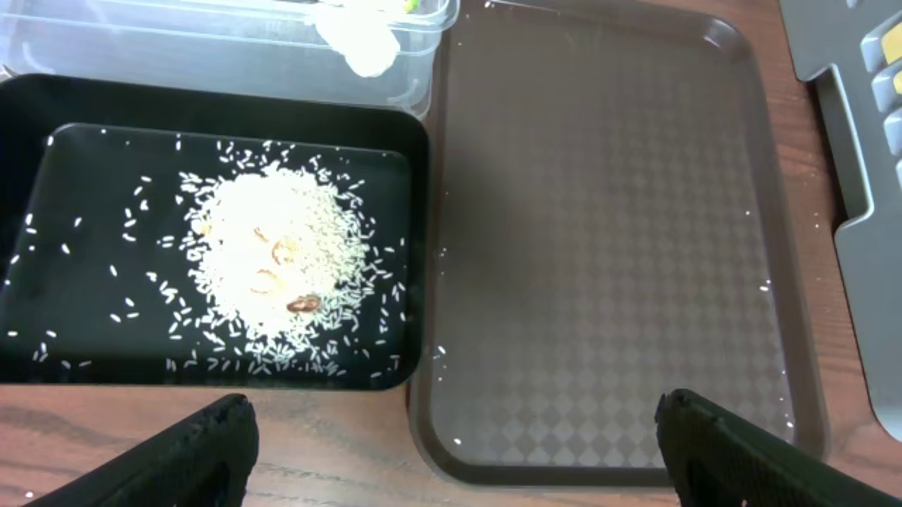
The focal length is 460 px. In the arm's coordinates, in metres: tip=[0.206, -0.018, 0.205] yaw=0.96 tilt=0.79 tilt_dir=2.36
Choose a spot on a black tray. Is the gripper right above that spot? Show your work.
Black tray: at (58, 127)
Spot straight below the gripper: (394, 408)
Offset right in the picture ≈ -0.242 m
Offset up in the picture ≈ 0.182 m
Picture right, in the arm's axes = (cos(yaw), sin(yaw)) = (cos(0.96), sin(0.96)) = (0.574, 0.819)
Picture up, in the arm's axes = (-sin(yaw), cos(yaw)) = (-0.819, 0.574)
Move = offset right · picture right + offset up · picture up = -0.242 · (0.574, 0.819) + 0.182 · (-0.819, 0.574) = (-0.288, -0.094) m
Goal = tip + move = (0.206, -0.018) + (-0.288, -0.094) = (-0.082, -0.112) m
Distance to move = √((-0.288)² + (-0.094)²) = 0.303 m
Lined up (within 0.02 m)? 0.303 ≥ 0.02, so no
